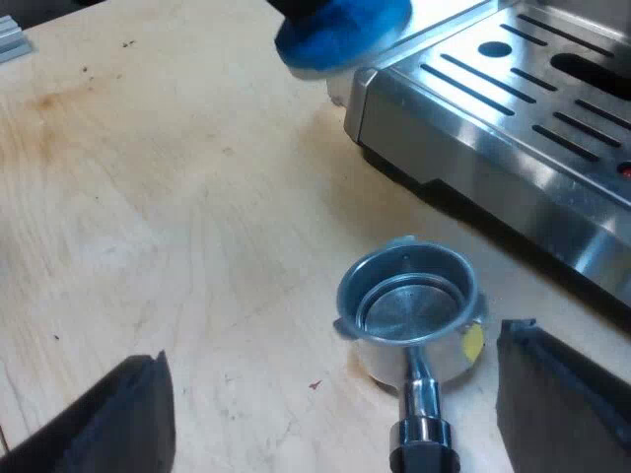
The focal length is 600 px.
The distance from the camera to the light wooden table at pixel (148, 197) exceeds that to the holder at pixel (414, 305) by 10.5cm.
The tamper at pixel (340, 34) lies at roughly 20.3cm from the camera.
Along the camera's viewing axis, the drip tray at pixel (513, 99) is 30.7cm out.
